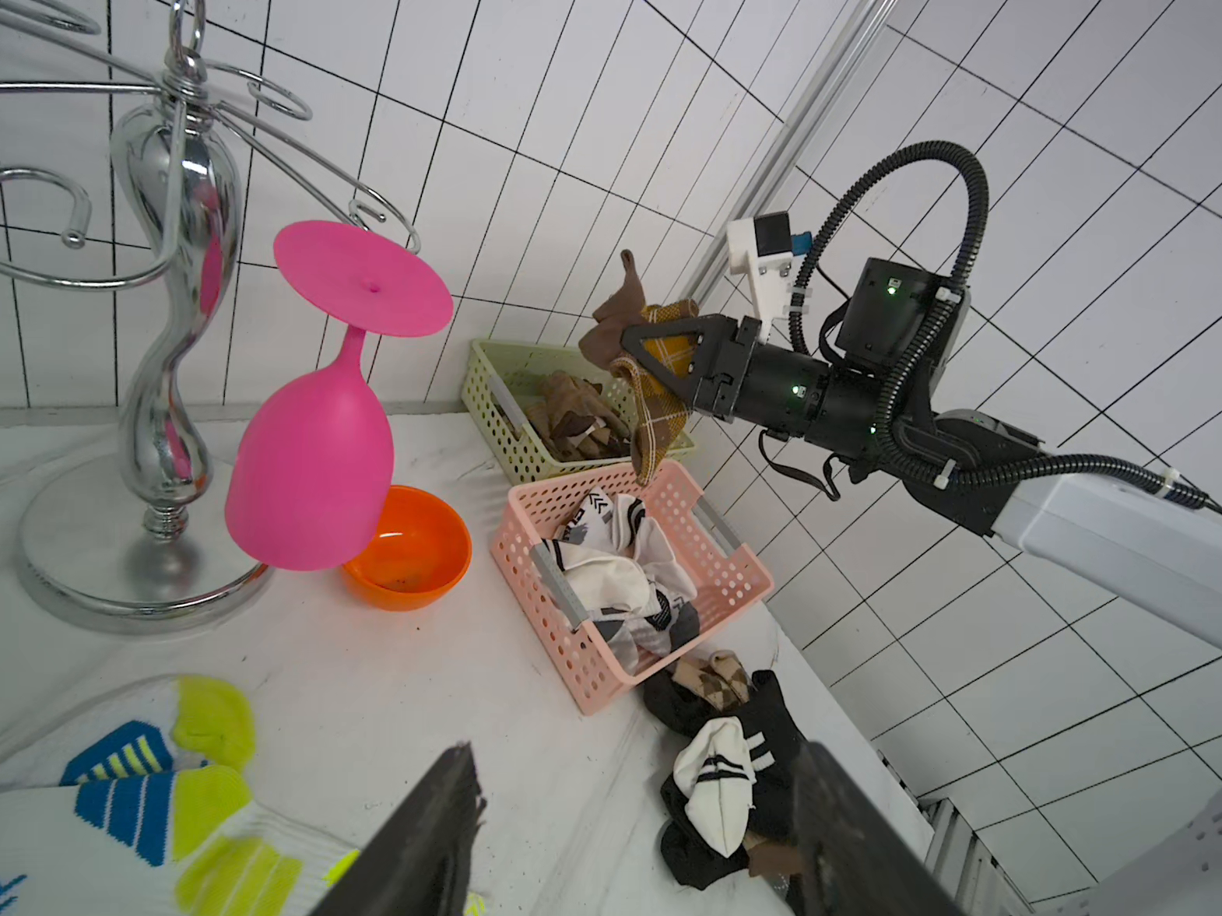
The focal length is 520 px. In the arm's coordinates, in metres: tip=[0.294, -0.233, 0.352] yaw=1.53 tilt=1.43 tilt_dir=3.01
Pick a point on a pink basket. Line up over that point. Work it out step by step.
Pink basket: at (573, 647)
Where the gripper would land: below the picture
Error right in the picture ~ 0.121 m
Error up in the picture ~ 0.246 m
Picture right, in the arm's axes = (cos(yaw), sin(yaw)) = (cos(1.53), sin(1.53)) = (0.041, 0.999)
Picture up, in the arm's axes = (-sin(yaw), cos(yaw)) = (-0.999, 0.041)
Move = error right * picture right + error up * picture up = 0.121 * (0.041, 0.999) + 0.246 * (-0.999, 0.041) = (-0.241, 0.131) m
Goal = tip + move = (0.294, -0.233) + (-0.241, 0.131) = (0.053, -0.102) m
Distance to move = sqrt((-0.241)**2 + 0.131**2) = 0.274 m
Lined up before moving (within 0.02 m)? 0.274 >= 0.02, so no
